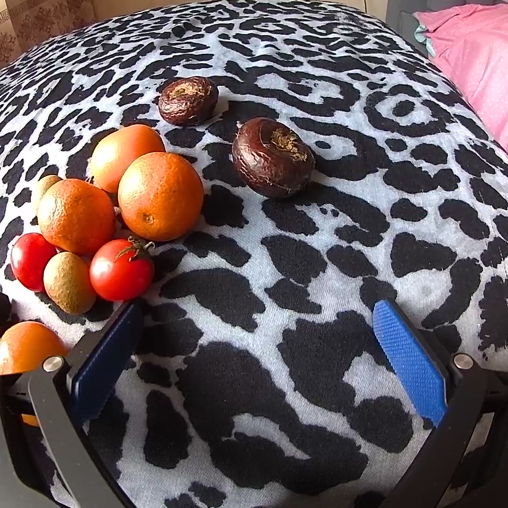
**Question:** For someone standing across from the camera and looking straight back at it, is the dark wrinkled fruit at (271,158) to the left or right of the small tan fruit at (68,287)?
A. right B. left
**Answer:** B

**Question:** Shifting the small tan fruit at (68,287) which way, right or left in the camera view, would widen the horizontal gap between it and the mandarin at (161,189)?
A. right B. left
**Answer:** B

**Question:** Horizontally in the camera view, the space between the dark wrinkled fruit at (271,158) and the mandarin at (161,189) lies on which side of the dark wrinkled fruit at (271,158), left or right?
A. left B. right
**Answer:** A

